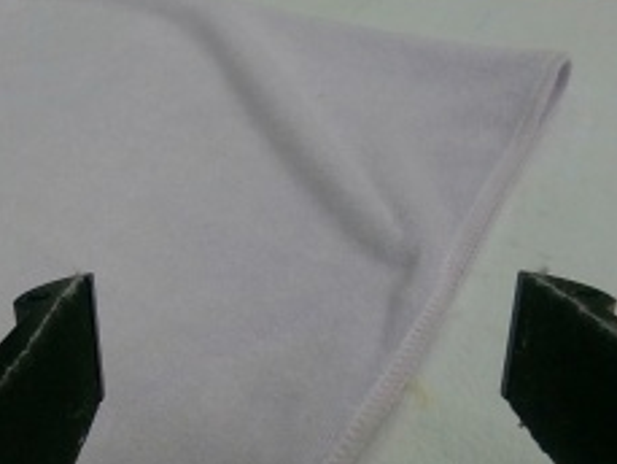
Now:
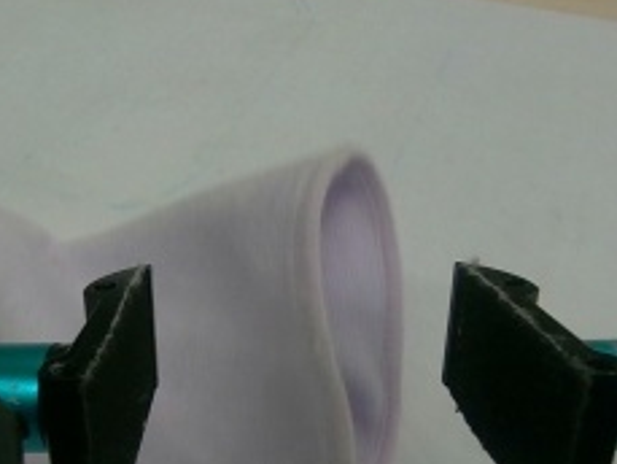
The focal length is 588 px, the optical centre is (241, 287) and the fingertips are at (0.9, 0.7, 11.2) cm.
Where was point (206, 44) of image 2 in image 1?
[285, 9]
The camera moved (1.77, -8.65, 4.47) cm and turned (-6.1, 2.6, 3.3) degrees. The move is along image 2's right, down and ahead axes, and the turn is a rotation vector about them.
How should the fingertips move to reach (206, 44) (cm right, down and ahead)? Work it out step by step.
In image 1: (285, 9)
Lens distortion: small
Without the rotation = (285, 9) rotated by (6.1, -2.6, -3.3) degrees = (241, -73)
Disparity in y = -73 - 44 = -117 px
Pixels from centre = -73 - 287 = -360 px
Depth = (focal length * move down - pixels from centre * move ahead) / disparity = (588 * (-8.65) - (-360) * 4.47) / (-117) = (-5086.2 - (-1609.2)) / (-117) = -3477 / (-117) = 29.7 cm
Right of the camera = (x - centre x) * depth / focal length = (206 - 241) * 29.7 / 588 = -1.8 cm
Down from the camera = (y - centre y) * depth / focal length = (44 - 287) * 29.7 / 588 = -12.3 cm
Offset = (right, down, depth) - fingertips = (-1.8, -12.3, 29.7) - (0.9, 0.7, 11.2) = (-2.7, -13.0, 18.5) cm
Between the fingers? no
